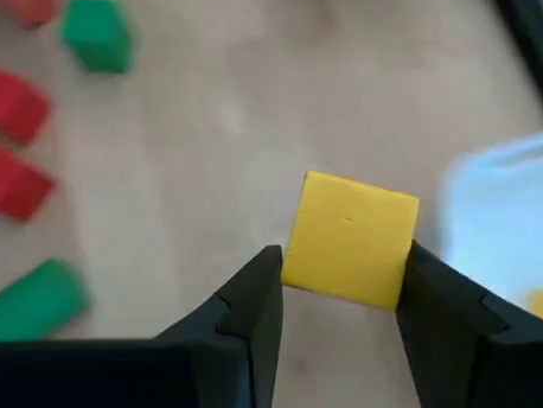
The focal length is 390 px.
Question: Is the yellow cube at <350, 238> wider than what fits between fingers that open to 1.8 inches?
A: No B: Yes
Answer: A

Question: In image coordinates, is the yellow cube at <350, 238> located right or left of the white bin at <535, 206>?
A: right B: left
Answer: B

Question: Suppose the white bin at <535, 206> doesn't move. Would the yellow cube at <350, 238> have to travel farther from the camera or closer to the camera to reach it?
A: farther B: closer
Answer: A

